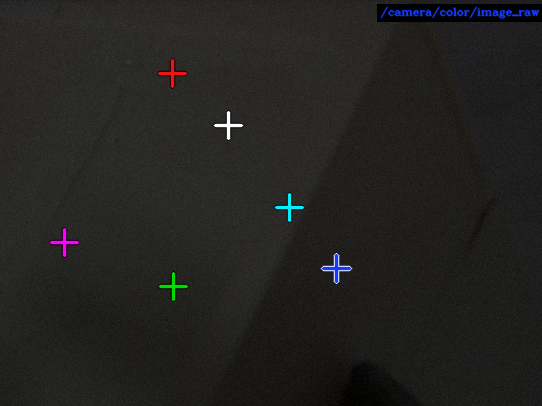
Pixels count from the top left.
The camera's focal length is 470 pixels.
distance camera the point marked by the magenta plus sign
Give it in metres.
Roughly 0.10 metres
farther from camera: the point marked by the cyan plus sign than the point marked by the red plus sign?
No
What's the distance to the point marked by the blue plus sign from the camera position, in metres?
Roughly 0.09 metres
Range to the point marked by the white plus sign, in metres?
Roughly 0.10 metres
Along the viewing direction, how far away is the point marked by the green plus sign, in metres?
Roughly 0.09 metres
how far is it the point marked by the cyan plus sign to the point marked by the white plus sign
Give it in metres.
Roughly 0.02 metres
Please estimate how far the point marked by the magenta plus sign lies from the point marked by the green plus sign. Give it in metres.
Roughly 0.03 metres
